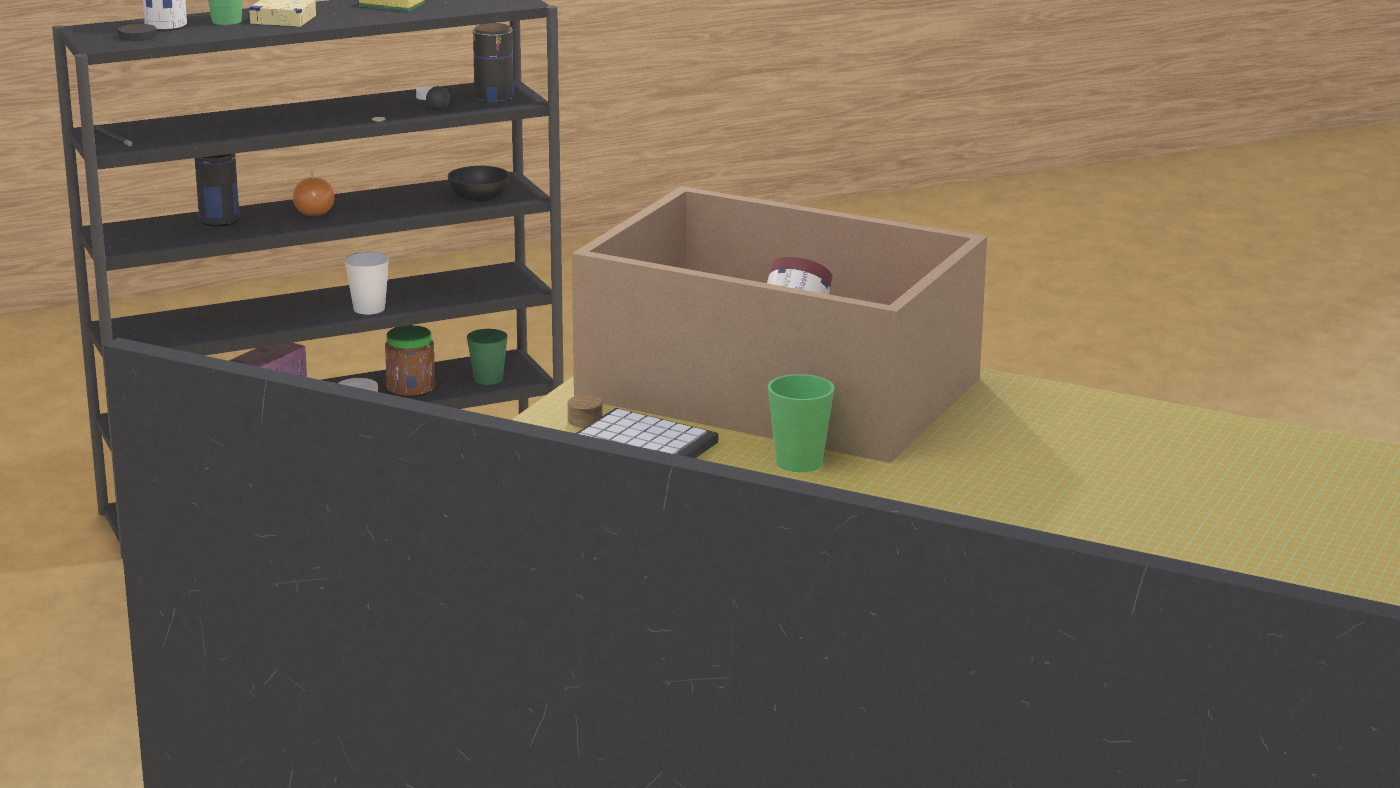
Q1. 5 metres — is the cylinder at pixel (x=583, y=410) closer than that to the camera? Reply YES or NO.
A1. YES.

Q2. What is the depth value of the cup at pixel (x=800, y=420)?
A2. 2.62 metres.

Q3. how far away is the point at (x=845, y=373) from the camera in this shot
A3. 2.66 metres.

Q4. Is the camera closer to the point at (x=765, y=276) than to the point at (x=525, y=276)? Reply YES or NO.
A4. YES.

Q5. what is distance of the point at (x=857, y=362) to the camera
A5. 2.65 metres.

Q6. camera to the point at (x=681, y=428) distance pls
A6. 2.71 metres.

